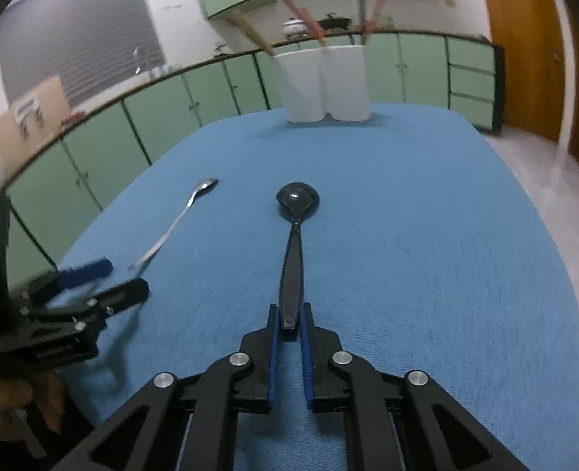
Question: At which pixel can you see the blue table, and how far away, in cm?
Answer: x=429, y=256, 14.3 cm

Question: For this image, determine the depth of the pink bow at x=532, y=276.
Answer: I don't see any pink bow in this image.

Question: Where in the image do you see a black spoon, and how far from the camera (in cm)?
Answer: x=294, y=256, 15.7 cm

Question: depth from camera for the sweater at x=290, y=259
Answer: I don't see any sweater in this image.

